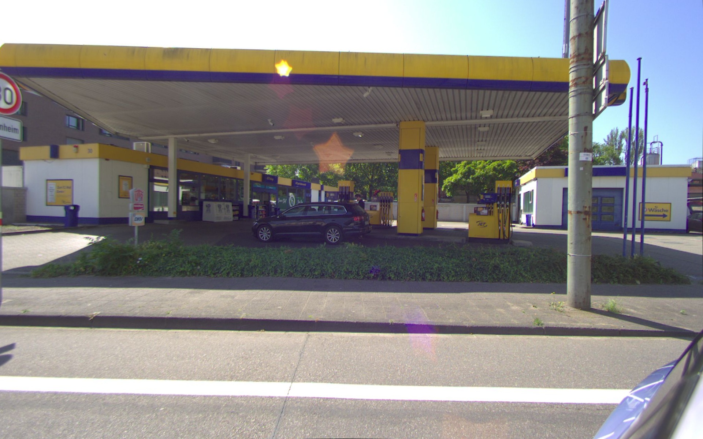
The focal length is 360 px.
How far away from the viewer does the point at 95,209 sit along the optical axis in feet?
53.5

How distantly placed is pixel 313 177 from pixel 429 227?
23806mm

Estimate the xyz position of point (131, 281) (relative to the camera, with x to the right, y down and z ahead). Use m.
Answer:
(-4.18, 1.25, 7.06)

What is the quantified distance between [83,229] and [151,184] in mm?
4444

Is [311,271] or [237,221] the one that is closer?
[311,271]

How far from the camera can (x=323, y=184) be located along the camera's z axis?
160 ft

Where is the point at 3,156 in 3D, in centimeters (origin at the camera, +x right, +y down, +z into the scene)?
(-3938, -655, 4172)

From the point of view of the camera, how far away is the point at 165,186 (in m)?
19.8

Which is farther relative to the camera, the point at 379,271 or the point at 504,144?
the point at 504,144

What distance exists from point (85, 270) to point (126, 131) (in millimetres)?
12993

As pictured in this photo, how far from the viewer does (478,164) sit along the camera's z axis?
139ft

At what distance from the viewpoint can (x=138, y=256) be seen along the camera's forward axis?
7.94 m

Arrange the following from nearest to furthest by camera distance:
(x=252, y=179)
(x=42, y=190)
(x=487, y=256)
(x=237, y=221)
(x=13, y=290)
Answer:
(x=13, y=290) → (x=487, y=256) → (x=42, y=190) → (x=237, y=221) → (x=252, y=179)

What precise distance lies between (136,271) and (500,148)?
2047 centimetres

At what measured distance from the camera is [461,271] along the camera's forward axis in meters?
7.72

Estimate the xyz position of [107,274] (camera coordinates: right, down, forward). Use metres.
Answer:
(-5.01, 1.19, 7.61)

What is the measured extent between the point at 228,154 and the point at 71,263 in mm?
19251

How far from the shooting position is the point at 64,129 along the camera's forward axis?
4894cm

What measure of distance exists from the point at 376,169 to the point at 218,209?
3447 cm

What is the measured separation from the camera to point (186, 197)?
75.5ft

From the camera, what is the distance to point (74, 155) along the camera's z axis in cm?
1651

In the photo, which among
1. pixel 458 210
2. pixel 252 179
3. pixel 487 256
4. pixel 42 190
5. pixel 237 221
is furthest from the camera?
pixel 458 210

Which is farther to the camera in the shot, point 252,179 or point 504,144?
point 252,179
